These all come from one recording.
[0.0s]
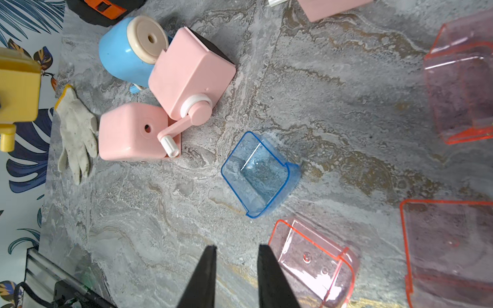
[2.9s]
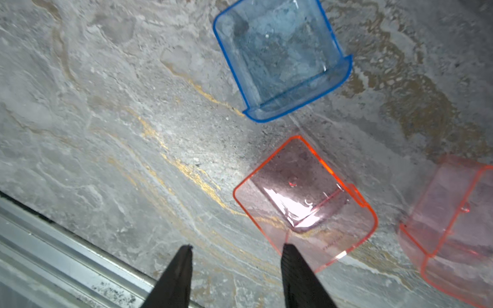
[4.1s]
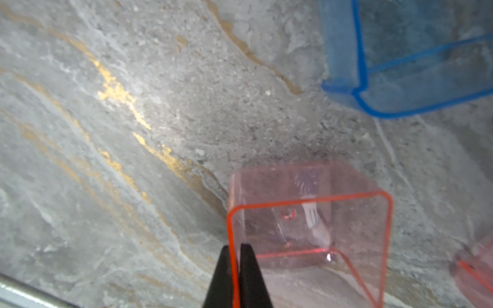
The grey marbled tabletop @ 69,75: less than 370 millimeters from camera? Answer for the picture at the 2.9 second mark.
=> Yep
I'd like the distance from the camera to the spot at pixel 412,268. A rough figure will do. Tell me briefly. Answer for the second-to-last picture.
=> Depth: 152 millimeters.
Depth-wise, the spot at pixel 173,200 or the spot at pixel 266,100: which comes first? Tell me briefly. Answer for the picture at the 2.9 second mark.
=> Closer: the spot at pixel 266,100
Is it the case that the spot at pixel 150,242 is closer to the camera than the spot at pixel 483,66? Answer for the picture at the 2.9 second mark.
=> Nope
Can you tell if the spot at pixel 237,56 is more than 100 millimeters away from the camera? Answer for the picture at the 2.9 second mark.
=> Yep
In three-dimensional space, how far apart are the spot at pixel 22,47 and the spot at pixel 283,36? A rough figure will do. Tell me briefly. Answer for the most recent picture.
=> Looks like 97 millimeters.
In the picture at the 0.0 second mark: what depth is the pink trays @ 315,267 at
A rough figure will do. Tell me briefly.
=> It's roughly 193 millimeters from the lens.
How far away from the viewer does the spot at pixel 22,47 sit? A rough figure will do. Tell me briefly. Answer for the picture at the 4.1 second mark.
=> That's 76 millimeters.
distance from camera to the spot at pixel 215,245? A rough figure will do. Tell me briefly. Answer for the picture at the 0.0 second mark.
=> 248 millimeters, roughly.
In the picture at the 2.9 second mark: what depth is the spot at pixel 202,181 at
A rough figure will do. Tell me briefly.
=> Approximately 162 millimeters.
